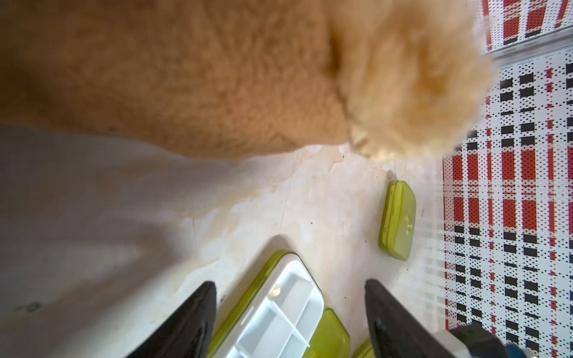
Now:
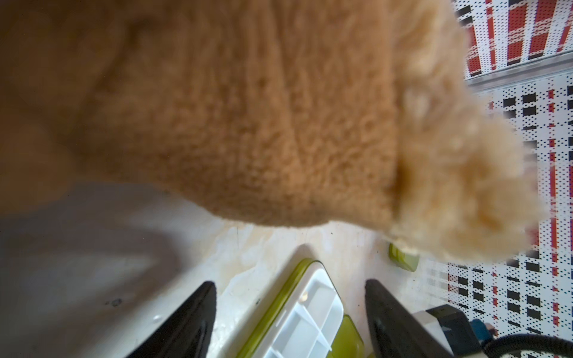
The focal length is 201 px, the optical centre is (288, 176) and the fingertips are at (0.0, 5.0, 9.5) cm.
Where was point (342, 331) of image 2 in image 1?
[323, 326]
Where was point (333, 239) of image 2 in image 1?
[313, 229]
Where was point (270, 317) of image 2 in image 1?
[237, 314]
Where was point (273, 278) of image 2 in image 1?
[241, 273]
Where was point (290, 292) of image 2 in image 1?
[259, 287]
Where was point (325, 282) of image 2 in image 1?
[302, 274]
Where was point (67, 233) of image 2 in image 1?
out of view
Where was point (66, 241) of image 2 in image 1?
out of view
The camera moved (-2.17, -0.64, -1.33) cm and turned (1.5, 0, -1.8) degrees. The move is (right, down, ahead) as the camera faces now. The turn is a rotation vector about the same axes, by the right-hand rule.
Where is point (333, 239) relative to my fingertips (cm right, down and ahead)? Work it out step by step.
Same point in image 1: (313, 229)
Lens distortion: small
With the camera's turn undone = (313, 229) rotated by (-1.5, 0, 1.8) degrees = (311, 235)
Shift in x = 311 - 333 = -22 px
Pixels from centre = 311 - 288 = 23 px
Depth = (focal length * move right - pixels from centre * move ahead) / shift = (201 * (-2.17) - 23 * (-1.33)) / (-22) = (-436.17 - (-30.59)) / (-22) = -405.58 / (-22) = 18.4 cm
Right of the camera ≈ 4.1 cm
Down from the camera ≈ 5.4 cm
From the fingertips = (right, down, depth) - fingertips = (4.1, 5.4, 18.4) - (0.0, 5.0, 9.5) = (4.1, 0.4, 8.9) cm
Is that point where the fingertips would close? no
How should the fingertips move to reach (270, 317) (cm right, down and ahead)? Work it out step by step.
Same point in image 1: (237, 314)
Lens distortion: small
With the camera's turn undone = (237, 314) rotated by (-1.5, 0, 1.8) degrees = (232, 320)
Shift in x = 232 - 270 = -38 px
Pixels from centre = 232 - 288 = -56 px
Depth = (focal length * move right - pixels from centre * move ahead) / shift = (201 * (-2.17) - (-56) * (-1.33)) / (-38) = (-436.17 - 74.48) / (-38) = -510.65 / (-38) = 13.4 cm
Right of the camera ≈ -1.2 cm
Down from the camera ≈ 8.8 cm
From the fingertips = (right, down, depth) - fingertips = (-1.2, 8.8, 13.4) - (0.0, 5.0, 9.5) = (-1.2, 3.8, 3.9) cm
Is that point where the fingertips would close? no
